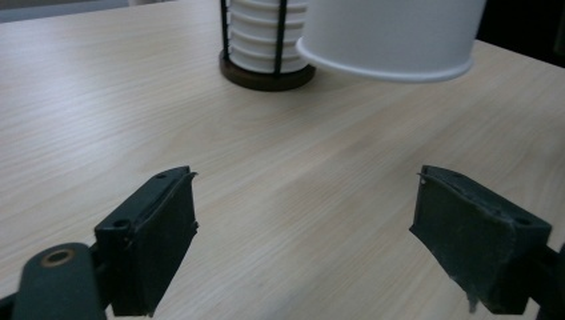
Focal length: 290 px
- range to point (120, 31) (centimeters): 37.0
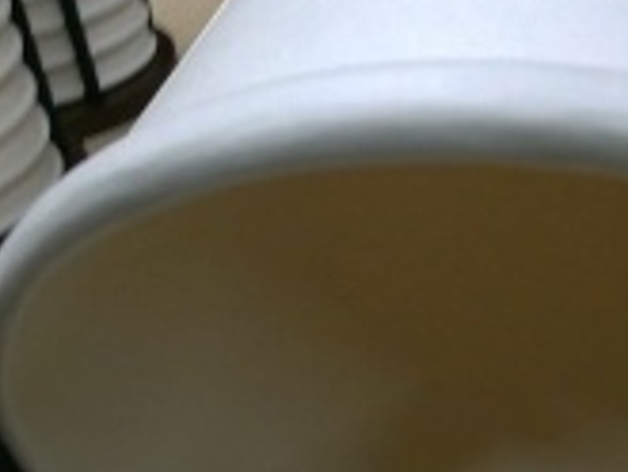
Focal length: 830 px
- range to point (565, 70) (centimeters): 4.0
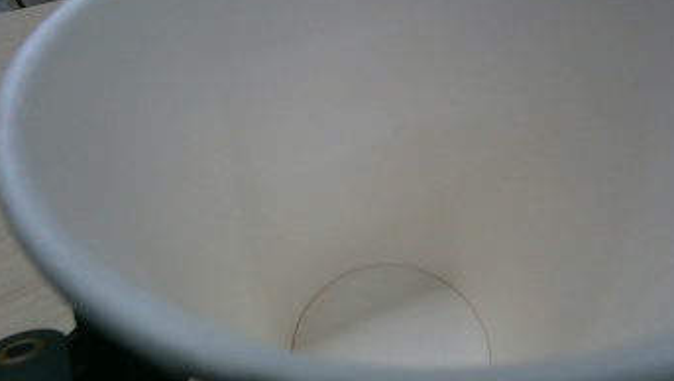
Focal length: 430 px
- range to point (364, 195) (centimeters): 12.3
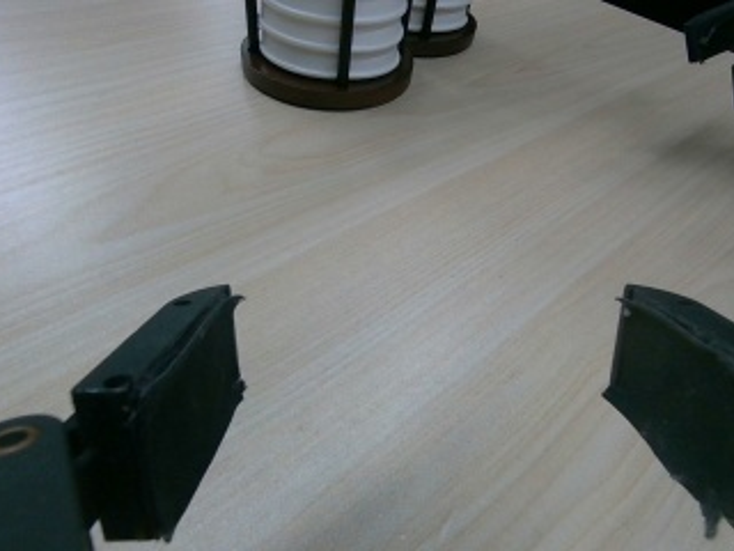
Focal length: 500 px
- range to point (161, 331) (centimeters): 7.8
